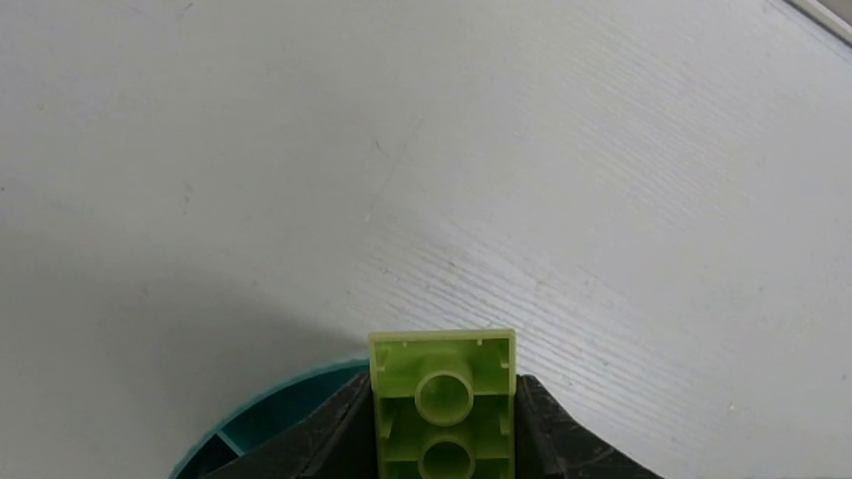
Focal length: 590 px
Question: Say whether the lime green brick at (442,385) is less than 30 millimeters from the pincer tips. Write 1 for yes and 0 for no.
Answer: 1

